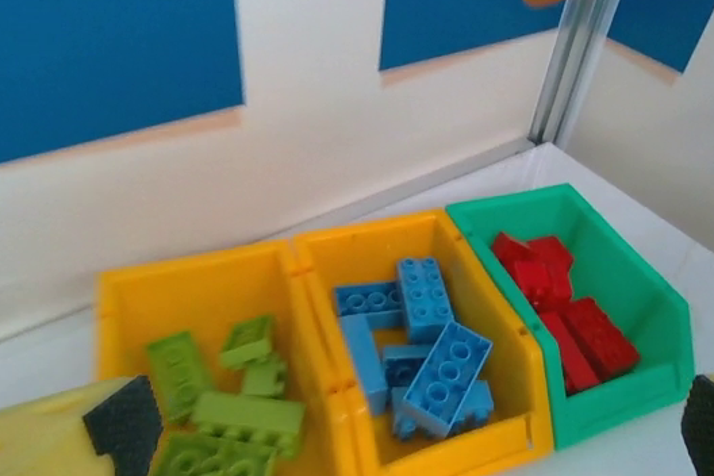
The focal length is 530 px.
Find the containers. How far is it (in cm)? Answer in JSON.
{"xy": [624, 403], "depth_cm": 34.6}
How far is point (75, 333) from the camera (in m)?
0.384
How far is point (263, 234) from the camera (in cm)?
49.6
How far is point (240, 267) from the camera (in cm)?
35.7
